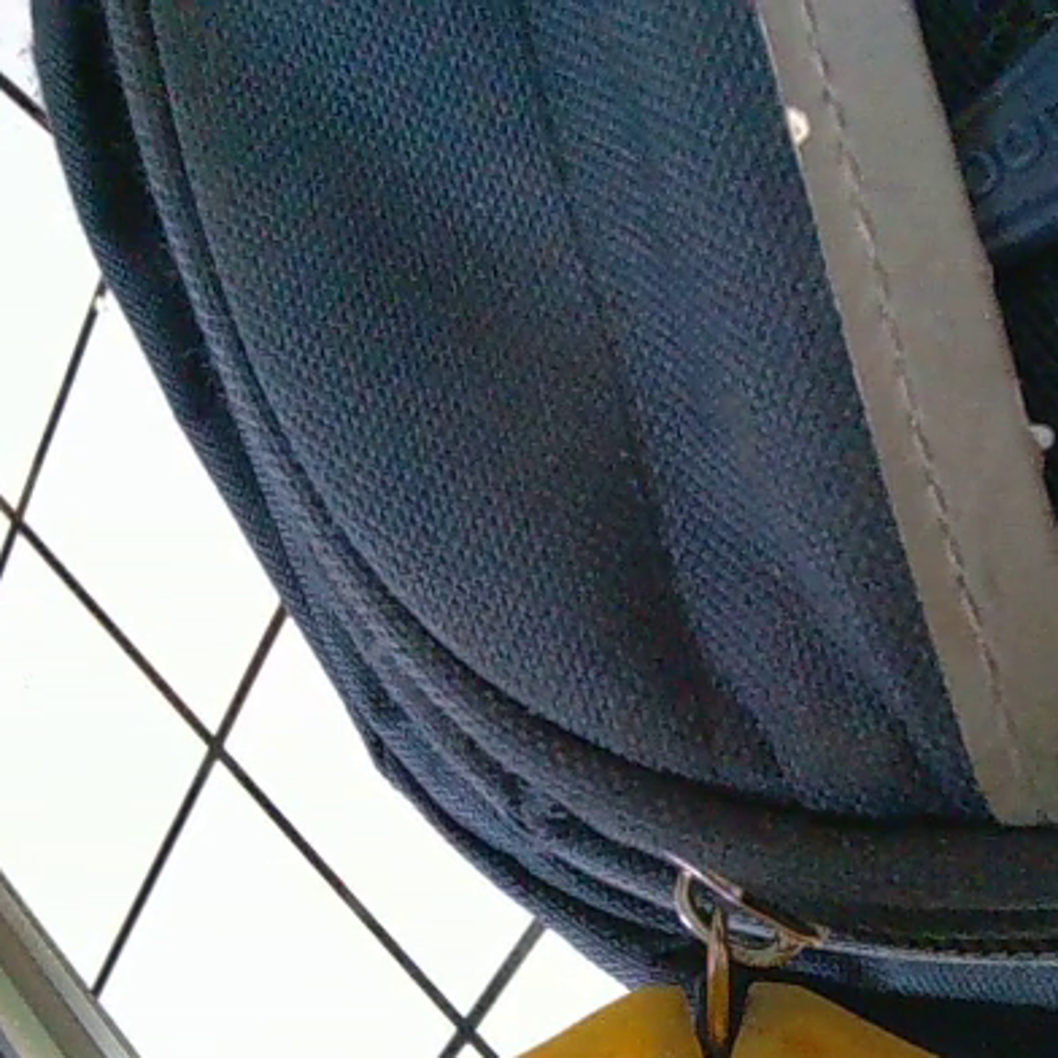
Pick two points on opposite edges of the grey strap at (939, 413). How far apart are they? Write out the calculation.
True size ≈ 1.0 cm
Opposite edges: (872, 434), (1019, 389)
Apparent size = √((1019 - 872)² + (434 - 389)²) = 154 px
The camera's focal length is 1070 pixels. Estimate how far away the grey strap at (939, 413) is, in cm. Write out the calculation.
Distance from the camera = focal length · true size / apparent size = 1070 · 1.0 / 154 = 6.9 cm
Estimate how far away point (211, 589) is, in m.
0.271
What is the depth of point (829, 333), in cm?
7.5
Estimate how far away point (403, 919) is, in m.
0.252
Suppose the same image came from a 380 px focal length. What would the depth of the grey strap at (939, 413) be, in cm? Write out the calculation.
Distance from the camera = focal length · true size / apparent size = 380 · 1.0 / 154 = 2.5 cm
